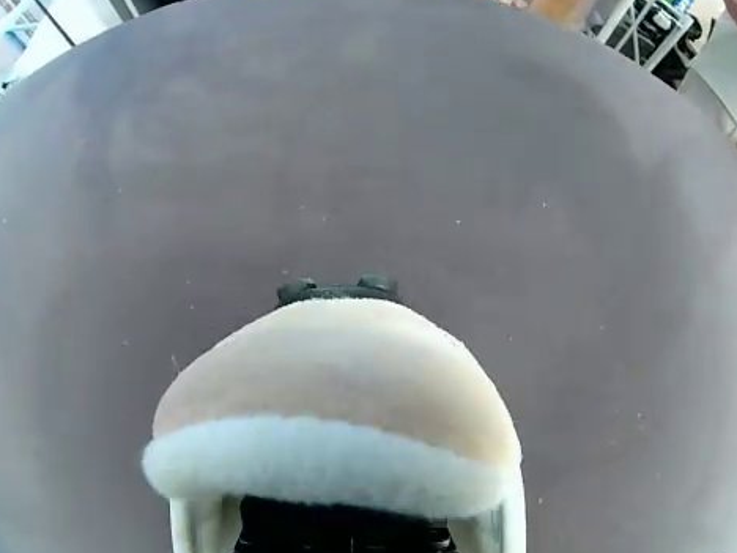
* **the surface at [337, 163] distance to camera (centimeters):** 16
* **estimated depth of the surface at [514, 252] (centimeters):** 15
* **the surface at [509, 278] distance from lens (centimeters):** 15
